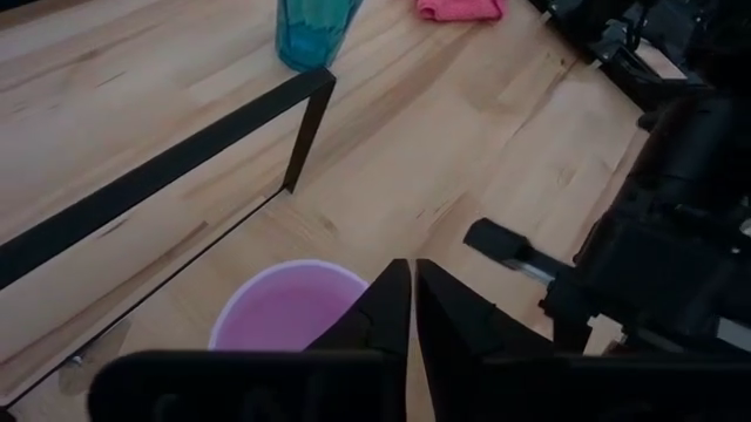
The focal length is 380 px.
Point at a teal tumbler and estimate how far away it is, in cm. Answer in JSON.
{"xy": [313, 21], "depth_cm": 33.5}
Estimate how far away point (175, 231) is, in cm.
29.2
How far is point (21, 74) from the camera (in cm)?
29.3
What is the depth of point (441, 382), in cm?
7.9
